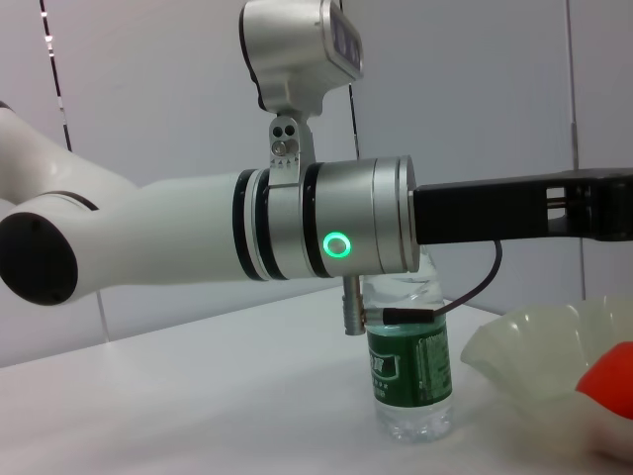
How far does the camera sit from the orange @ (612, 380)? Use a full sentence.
The depth of the orange @ (612, 380) is 14.8 inches.

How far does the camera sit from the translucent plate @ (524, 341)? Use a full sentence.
The depth of the translucent plate @ (524, 341) is 19.8 inches.

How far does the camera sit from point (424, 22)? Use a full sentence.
The depth of point (424, 22) is 28.5 inches.

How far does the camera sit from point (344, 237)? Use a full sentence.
The depth of point (344, 237) is 12.7 inches.

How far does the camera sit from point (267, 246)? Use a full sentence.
The depth of point (267, 246) is 13.1 inches.

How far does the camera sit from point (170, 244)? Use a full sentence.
The depth of point (170, 244) is 13.4 inches.

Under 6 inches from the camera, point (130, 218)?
No.

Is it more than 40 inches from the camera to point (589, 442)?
No.

